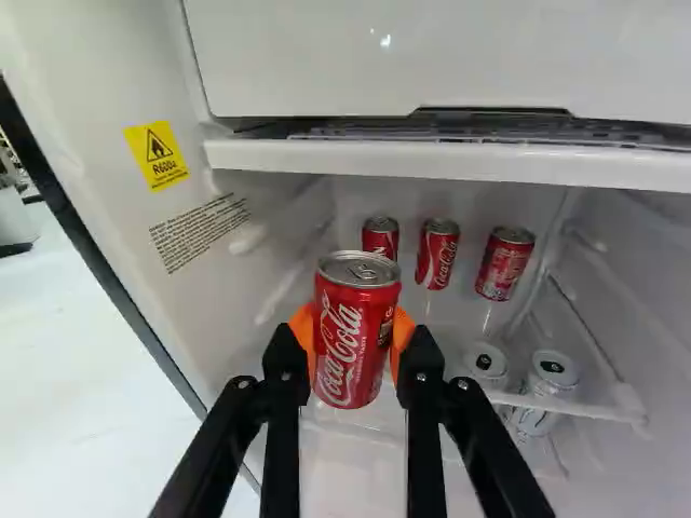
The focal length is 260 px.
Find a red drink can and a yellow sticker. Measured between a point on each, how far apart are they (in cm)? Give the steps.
Red drink can: at (512, 243), depth ≈ 33.9 cm
Yellow sticker: at (152, 140), depth ≈ 13.9 cm
Gap in the image plane ≈ 31.9 cm
Depth gap = 33.9 − 13.9 = 20.0 cm
Total distance = √(gap in the image plane² + depth gap²) = √(31.9² + 20.0²) = 37.7 cm
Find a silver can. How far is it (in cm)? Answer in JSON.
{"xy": [553, 377], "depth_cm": 30.9}
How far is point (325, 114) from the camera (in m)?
0.147
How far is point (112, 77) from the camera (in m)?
0.115
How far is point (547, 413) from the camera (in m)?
0.322
